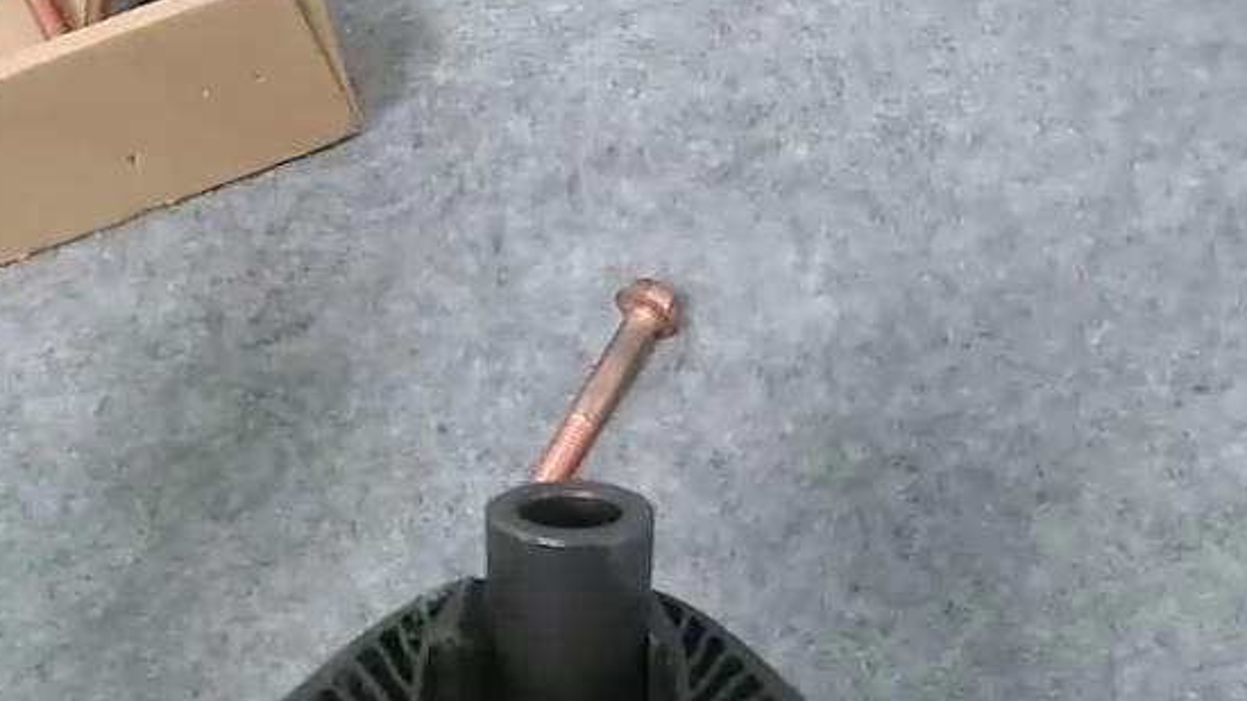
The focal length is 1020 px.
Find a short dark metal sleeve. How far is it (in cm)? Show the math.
Position in the image: (567, 543)
Endpoints: (495, 652), (645, 652)
Span in the image = 645 - 495 = 150 px
Physical span ~ 1.8 cm
Depth = focal length * physical span / span in the image = 1020 * 1.8 / 150 = 12.2 cm
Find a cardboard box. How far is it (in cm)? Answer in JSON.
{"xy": [19, 141], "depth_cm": 29.4}
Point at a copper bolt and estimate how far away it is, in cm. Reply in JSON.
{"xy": [649, 305], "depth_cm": 29.2}
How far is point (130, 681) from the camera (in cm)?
27.9
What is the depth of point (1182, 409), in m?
0.284
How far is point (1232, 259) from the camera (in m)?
0.299
